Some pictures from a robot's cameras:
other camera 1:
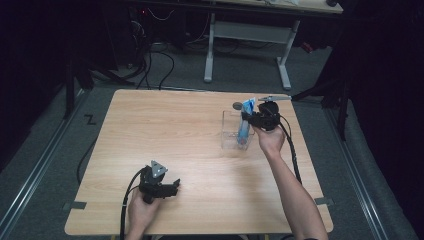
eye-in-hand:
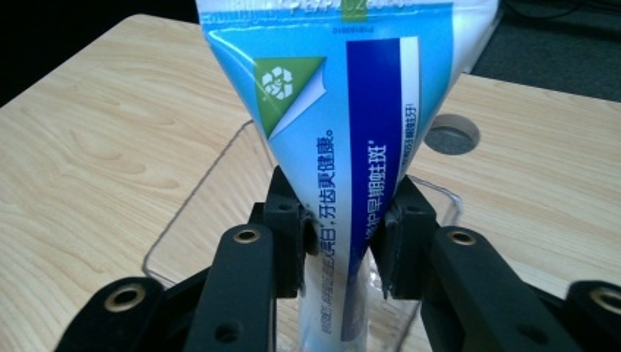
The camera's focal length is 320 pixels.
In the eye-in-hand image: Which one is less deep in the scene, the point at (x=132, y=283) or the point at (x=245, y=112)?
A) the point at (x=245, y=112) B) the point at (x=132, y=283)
B
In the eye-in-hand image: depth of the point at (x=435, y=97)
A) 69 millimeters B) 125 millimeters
A
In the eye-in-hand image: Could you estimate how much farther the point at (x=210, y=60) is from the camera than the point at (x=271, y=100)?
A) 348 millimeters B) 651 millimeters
A
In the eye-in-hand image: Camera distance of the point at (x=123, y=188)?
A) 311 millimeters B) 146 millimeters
A
